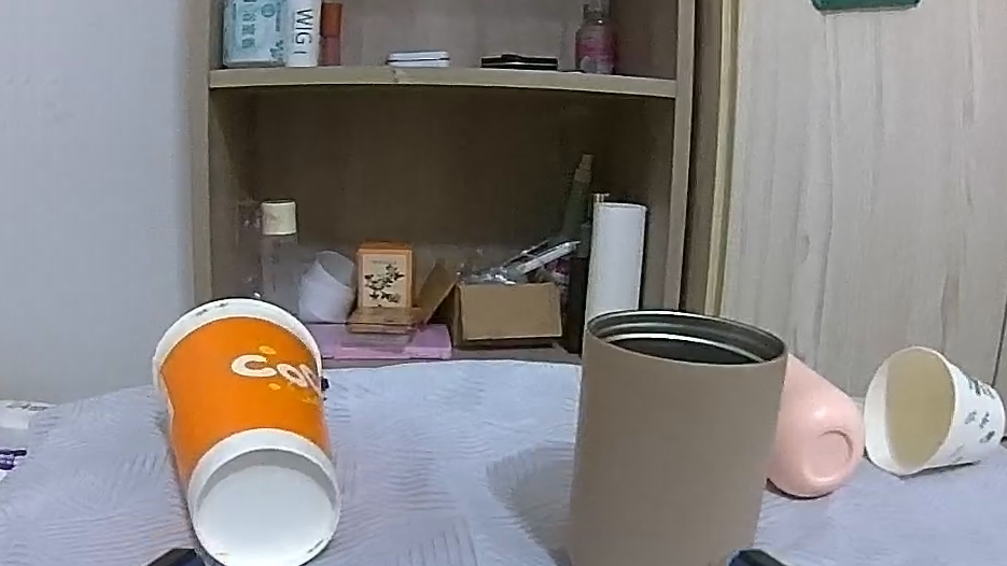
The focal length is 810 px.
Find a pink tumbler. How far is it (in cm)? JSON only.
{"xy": [816, 446], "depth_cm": 37.7}
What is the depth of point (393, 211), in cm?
104.0
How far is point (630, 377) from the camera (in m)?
0.27
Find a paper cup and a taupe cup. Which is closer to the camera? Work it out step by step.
Paper cup: pixel (931, 411), depth ≈ 40.4 cm
Taupe cup: pixel (679, 392), depth ≈ 26.2 cm
Depths: 26.2 < 40.4
Closer: taupe cup
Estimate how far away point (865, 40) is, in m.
0.68
